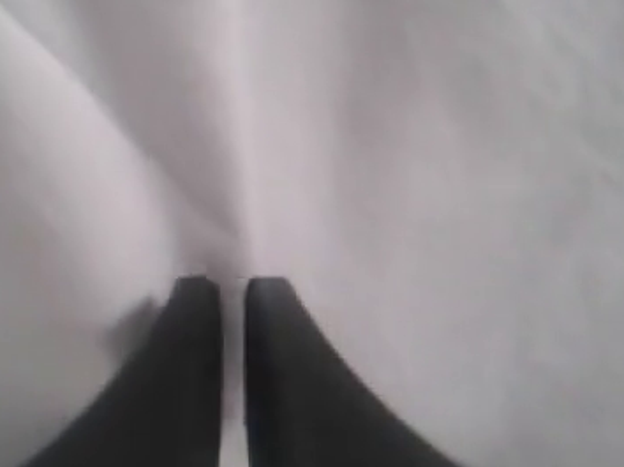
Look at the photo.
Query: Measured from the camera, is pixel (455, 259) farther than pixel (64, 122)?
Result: Yep
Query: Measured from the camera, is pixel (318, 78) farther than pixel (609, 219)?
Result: Nope
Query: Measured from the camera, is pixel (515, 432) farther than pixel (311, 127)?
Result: Yep
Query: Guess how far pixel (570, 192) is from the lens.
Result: Around 16.7 centimeters
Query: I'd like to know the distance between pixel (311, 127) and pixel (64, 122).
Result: Around 4.2 centimeters
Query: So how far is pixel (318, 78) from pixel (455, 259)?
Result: Around 4.5 centimeters
